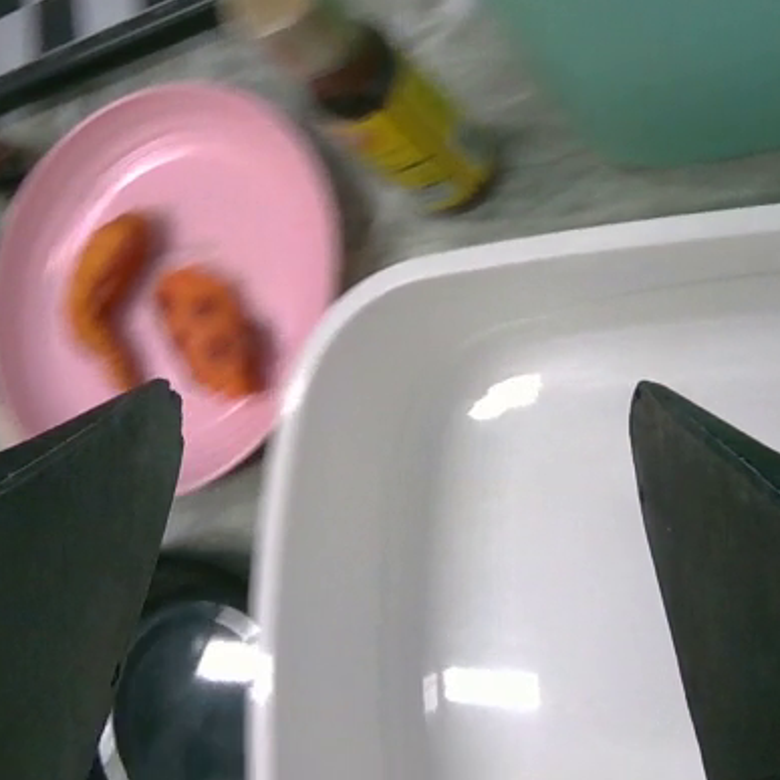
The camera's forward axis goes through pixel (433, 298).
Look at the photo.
Q: Assuming camera axes x right, y down, z forward, what's the position vector of the orange nugget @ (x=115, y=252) with respect to the gripper fingertips, in millimetres?
A: (-147, -40, 231)
